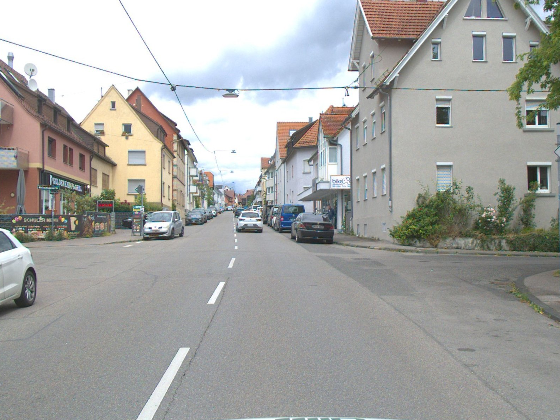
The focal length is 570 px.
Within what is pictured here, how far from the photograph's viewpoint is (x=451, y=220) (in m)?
25.5

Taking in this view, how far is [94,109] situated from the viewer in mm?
58877

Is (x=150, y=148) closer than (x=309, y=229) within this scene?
No

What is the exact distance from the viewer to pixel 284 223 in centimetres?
3967

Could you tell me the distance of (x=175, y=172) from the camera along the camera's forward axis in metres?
75.5

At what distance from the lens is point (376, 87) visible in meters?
29.3

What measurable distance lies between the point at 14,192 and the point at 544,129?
30917mm

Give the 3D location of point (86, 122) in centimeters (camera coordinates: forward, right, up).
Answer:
(5888, -1992, 854)

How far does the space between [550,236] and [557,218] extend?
172 cm

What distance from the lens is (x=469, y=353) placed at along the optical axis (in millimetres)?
6363

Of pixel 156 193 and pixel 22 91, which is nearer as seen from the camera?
pixel 22 91

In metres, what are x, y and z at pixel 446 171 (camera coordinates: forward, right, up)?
(26.57, 7.84, 1.73)

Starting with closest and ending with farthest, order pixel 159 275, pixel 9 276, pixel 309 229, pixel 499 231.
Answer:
pixel 9 276, pixel 159 275, pixel 499 231, pixel 309 229

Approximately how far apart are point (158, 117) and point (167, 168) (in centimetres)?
1345

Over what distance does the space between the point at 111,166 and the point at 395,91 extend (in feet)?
128

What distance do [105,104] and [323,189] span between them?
28.9 metres

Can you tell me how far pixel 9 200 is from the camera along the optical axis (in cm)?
3570

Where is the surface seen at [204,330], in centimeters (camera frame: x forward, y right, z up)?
(733, -96, -148)

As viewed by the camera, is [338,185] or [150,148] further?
[150,148]

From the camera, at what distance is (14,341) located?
7.36m

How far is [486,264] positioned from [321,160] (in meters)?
27.4

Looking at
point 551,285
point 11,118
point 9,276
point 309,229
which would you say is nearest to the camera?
point 9,276

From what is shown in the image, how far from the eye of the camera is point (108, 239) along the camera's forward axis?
3172 cm
